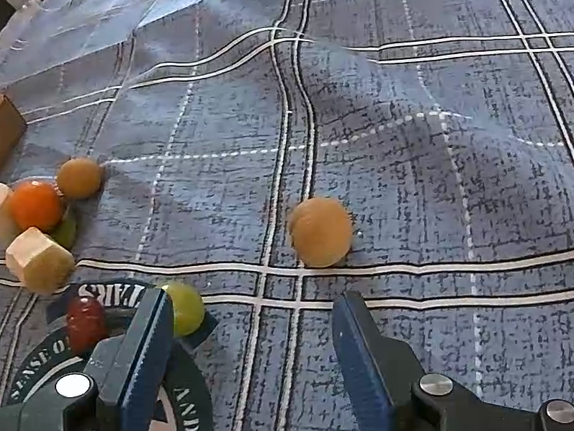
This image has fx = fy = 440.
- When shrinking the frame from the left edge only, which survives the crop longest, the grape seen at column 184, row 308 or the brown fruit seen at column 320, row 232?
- the brown fruit
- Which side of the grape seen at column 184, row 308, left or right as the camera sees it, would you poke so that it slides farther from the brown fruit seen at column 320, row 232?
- right
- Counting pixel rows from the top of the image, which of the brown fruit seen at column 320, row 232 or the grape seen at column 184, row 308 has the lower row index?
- the brown fruit
